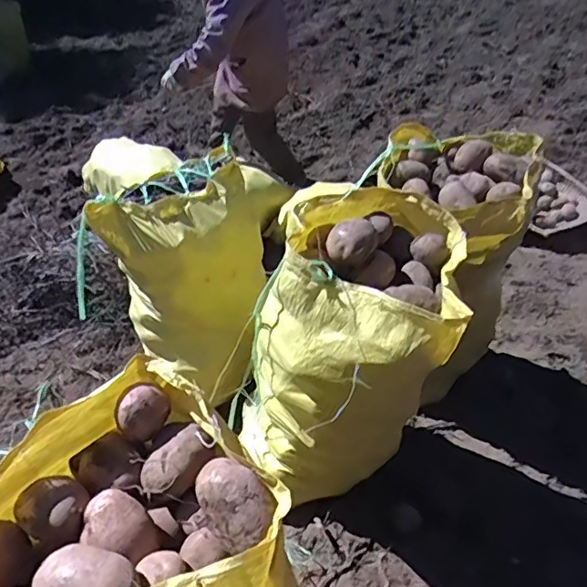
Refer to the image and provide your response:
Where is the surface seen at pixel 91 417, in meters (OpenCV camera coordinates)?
(-0.250, 0.154, 0.642)

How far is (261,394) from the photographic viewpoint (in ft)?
3.524

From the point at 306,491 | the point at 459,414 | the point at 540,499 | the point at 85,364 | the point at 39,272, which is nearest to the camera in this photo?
the point at 306,491

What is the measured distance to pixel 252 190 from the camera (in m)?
2.528

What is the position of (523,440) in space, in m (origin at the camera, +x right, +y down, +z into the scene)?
(0.629, 0.402, 1.413)

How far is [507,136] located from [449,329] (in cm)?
70.1

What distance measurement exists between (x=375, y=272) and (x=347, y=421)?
0.954 feet

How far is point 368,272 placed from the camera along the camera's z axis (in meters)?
0.985

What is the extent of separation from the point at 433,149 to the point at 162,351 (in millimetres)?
882

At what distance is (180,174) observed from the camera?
4.199ft

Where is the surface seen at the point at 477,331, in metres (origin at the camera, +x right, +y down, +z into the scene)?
(0.522, 0.108, 1.470)

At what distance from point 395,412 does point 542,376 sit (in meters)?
0.872

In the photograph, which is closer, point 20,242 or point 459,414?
point 459,414

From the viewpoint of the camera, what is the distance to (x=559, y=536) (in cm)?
120.1

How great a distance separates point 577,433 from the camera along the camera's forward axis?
1.442 meters

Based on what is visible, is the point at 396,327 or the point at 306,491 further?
the point at 306,491

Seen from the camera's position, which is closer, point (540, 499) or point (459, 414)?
point (540, 499)

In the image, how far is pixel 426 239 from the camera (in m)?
0.967

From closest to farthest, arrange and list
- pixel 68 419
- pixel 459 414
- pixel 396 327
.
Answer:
pixel 68 419
pixel 396 327
pixel 459 414

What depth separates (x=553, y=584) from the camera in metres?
1.112

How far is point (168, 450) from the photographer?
2.021ft

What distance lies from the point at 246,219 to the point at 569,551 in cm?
107.3

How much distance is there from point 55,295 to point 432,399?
5.031 feet
